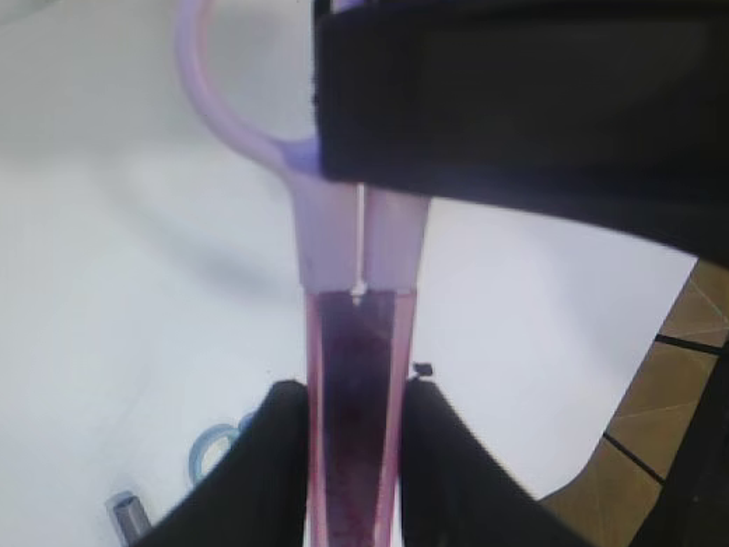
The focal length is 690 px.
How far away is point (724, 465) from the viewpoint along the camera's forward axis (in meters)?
0.462

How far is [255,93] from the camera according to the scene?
352 mm

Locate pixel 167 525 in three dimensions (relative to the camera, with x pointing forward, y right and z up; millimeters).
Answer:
(77, -22, -28)

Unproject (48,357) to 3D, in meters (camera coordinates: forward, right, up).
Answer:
(0.300, -0.138, -0.037)

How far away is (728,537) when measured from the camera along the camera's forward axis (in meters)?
0.459

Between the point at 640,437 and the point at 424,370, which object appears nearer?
the point at 424,370

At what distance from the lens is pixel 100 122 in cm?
31.7

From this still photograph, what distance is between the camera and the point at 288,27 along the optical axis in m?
0.364

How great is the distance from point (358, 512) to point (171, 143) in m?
0.254

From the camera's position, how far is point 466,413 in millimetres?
392

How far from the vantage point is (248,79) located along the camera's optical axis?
0.351 metres

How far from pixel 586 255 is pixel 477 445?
14.48 inches

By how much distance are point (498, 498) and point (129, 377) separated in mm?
263

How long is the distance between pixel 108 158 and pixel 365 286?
24.8 centimetres

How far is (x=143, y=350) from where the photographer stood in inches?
12.50

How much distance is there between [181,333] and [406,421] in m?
0.239

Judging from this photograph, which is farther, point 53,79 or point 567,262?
point 567,262

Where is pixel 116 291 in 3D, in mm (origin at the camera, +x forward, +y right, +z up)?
(314, -114, -8)

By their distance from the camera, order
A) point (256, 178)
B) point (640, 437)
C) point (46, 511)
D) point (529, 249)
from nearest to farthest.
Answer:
point (46, 511) → point (256, 178) → point (529, 249) → point (640, 437)

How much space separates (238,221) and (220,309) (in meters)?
0.045

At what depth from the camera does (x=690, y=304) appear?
5.044ft

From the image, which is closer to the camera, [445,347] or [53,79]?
[53,79]

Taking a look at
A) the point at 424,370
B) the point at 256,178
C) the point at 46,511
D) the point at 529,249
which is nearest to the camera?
the point at 46,511
